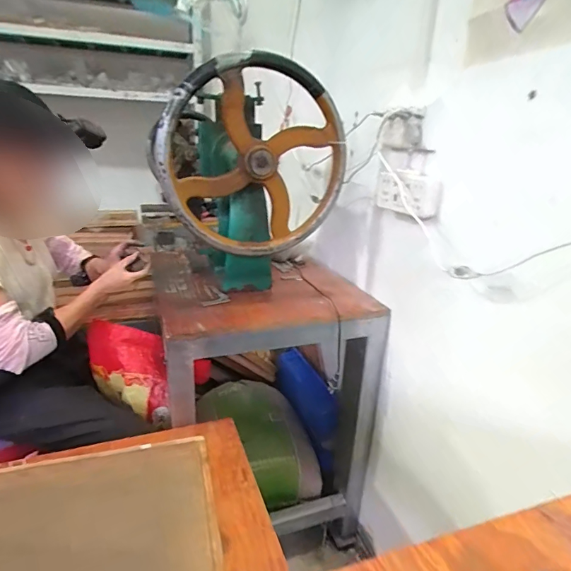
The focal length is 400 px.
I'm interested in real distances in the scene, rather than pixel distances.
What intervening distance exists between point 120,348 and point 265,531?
1.718 feet

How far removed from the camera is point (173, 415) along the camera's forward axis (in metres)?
0.84

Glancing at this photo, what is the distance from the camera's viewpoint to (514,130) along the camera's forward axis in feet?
1.99

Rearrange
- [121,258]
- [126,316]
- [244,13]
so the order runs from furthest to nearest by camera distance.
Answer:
1. [244,13]
2. [126,316]
3. [121,258]

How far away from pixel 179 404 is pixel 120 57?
2.44 meters

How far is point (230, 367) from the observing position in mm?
1480

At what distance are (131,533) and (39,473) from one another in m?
0.20

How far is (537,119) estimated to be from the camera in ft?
1.87

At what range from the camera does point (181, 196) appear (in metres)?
0.79

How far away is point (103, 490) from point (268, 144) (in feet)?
2.22

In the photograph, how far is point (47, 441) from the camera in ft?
2.74

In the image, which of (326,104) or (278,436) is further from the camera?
(278,436)

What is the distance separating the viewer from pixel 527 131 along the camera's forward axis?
1.920 ft

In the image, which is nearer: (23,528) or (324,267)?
(23,528)

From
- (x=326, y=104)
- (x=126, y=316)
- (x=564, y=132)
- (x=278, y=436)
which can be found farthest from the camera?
(x=126, y=316)

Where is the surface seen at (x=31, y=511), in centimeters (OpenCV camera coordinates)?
(-38.0, 33.7, 59.6)

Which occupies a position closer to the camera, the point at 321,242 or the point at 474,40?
the point at 474,40

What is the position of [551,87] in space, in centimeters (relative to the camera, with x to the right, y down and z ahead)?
(36.8, -27.3, 55.1)

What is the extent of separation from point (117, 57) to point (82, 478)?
8.389 feet

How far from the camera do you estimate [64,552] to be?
0.55 meters

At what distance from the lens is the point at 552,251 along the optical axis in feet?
1.68

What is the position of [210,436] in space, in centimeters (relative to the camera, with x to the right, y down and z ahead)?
(-15.6, 31.3, 82.9)

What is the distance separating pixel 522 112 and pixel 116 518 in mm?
855
